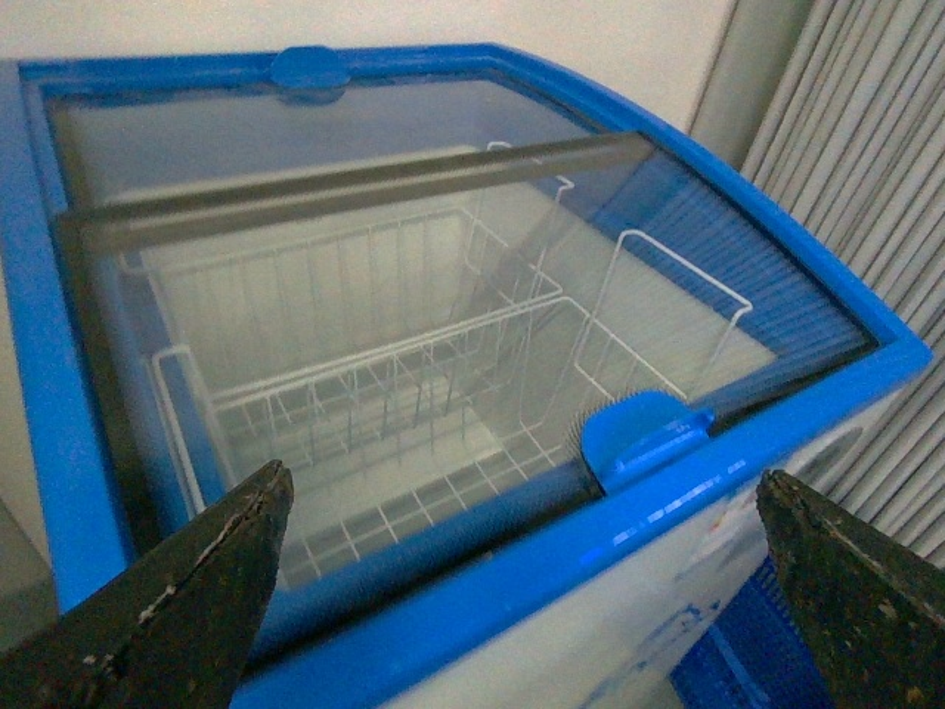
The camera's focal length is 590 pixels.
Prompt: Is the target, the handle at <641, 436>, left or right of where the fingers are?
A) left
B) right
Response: B) right

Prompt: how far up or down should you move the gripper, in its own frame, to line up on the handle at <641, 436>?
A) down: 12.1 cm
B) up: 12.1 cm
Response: A) down: 12.1 cm

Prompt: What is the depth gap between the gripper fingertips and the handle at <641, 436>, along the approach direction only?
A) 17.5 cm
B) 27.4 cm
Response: A) 17.5 cm

